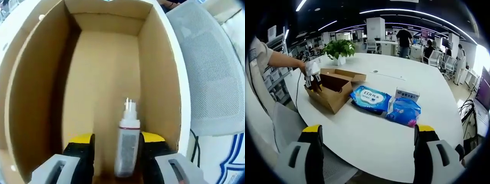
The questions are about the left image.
Operator: which of the small upright bottle at (127, 145) and the open shoe box at (105, 74) does the camera see from farther away
Robot: the open shoe box
Operator: As seen in the photo, which lies farther from the camera: the point at (94, 20) or the point at (168, 70)?
Robot: the point at (94, 20)
Operator: Quick one: depth of the point at (118, 173)? A rough figure will do.
Robot: 80 millimeters
Operator: Compute the norm of the vector from the point at (94, 20) to the open shoe box at (105, 74). A rough figure will do.
Robot: 111 millimeters
Operator: Which has the larger depth value, the point at (145, 16) or the point at (175, 66)?
Robot: the point at (145, 16)
